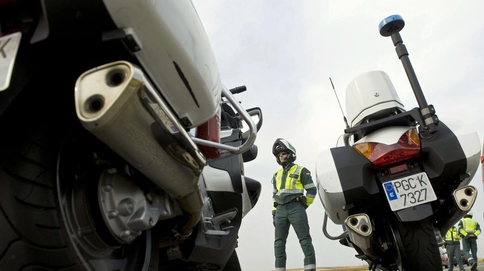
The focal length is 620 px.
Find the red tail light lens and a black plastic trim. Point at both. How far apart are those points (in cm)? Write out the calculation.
Red tail light lens: pixel (391, 150), depth ≈ 269.2 cm
Black plastic trim: pixel (386, 122), depth ≈ 286.4 cm
Offset in the image plane ≈ 12.5 cm
Depth offset = 286.4 − 269.2 = 17.2 cm
Straight-line distance = √(offset in the image plane² + depth offset²) = √(12.5² + 17.2²) = 21.3 cm
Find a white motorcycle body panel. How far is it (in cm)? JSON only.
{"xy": [331, 188], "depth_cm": 274.7}
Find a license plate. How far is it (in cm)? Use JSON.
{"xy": [409, 191], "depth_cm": 264.7}
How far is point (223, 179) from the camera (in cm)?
239.7
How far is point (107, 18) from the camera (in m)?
1.618
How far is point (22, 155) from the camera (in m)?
1.630
